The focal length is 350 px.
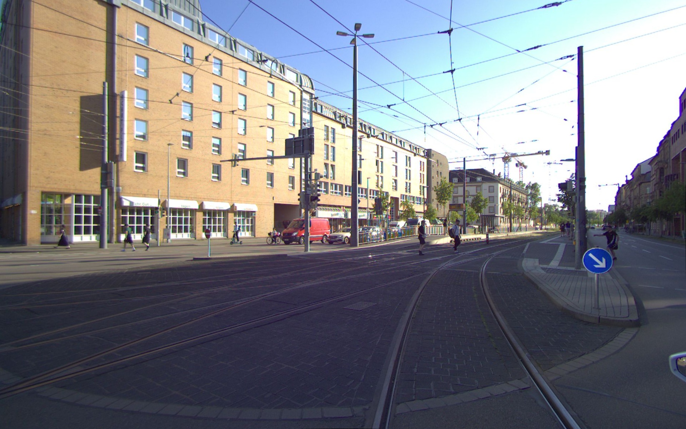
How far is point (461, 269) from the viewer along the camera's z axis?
12.5 metres

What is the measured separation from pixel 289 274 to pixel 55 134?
87.6ft

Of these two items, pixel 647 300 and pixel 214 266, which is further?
pixel 214 266

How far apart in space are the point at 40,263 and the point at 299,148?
12.6 metres

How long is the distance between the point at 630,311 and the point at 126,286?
34.7 feet

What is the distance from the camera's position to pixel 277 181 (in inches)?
1789

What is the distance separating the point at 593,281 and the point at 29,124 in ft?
113

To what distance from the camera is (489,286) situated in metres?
9.00

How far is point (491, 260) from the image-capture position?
15.4 m

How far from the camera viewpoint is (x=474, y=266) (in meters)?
13.2

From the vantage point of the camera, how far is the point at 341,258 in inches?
628

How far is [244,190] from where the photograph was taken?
41.0 metres

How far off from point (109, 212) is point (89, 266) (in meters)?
20.6

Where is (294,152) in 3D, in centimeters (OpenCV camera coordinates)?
(-299, -368, 2074)

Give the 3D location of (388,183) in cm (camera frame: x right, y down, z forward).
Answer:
(868, -643, 7056)

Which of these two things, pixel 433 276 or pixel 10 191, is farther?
pixel 10 191

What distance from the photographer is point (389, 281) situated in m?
9.57

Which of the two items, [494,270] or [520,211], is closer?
[494,270]

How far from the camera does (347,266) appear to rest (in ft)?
42.0

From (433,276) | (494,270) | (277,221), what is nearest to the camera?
(433,276)

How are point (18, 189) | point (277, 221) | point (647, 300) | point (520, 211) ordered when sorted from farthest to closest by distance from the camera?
point (520, 211) > point (277, 221) > point (18, 189) > point (647, 300)

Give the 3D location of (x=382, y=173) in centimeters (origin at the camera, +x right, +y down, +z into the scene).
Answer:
(718, -816, 6850)

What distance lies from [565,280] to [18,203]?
129 feet
